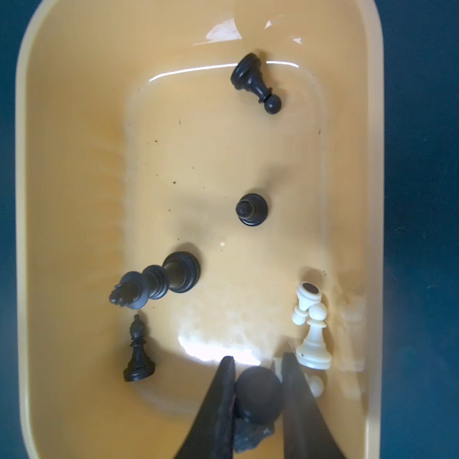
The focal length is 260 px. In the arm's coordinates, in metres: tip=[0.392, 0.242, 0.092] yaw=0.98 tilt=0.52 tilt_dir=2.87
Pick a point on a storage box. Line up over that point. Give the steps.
Storage box: at (69, 199)
Going straight down, the gripper lands at: (251, 372)
Offset right in the picture ≈ -0.109 m
Offset up in the picture ≈ 0.065 m
Picture right, in the arm's axes = (cos(yaw), sin(yaw)) = (cos(0.98), sin(0.98)) = (0.557, 0.830)
Picture up, in the arm's axes = (-sin(yaw), cos(yaw)) = (-0.830, 0.557)
Move = offset right × picture right + offset up × picture up = -0.109 × (0.557, 0.830) + 0.065 × (-0.830, 0.557) = (-0.115, -0.054) m
Goal = tip + move = (0.392, 0.242) + (-0.115, -0.054) = (0.277, 0.188) m
Length of the move = √((-0.115)² + (-0.054)²) = 0.127 m
Lined up before moving (within 0.02 m)? 0.127 ≥ 0.02, so no
